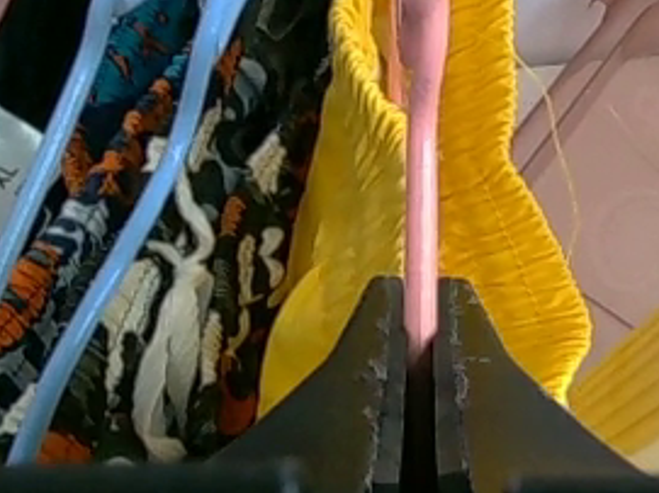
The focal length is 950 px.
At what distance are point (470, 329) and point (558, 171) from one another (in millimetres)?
654

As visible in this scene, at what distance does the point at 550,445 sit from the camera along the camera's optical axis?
8.0 cm

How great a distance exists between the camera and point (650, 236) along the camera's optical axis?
0.731 meters

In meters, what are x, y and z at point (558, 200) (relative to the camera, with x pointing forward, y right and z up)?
(0.729, 0.181, 0.037)

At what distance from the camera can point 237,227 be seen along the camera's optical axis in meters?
0.281

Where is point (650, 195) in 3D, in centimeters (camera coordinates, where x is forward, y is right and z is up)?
(74.7, 26.3, 4.2)

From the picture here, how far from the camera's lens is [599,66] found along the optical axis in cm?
72.5

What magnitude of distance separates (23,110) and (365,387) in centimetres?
24.4

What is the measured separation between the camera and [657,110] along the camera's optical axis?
78.0cm

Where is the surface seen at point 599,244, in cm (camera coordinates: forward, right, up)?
(72.2, 21.2, 0.2)

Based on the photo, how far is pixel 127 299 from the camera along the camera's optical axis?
257 mm

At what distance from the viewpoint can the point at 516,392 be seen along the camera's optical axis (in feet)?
0.308

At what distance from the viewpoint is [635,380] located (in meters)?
0.283

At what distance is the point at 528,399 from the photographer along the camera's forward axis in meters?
0.092

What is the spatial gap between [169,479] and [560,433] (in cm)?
5.7
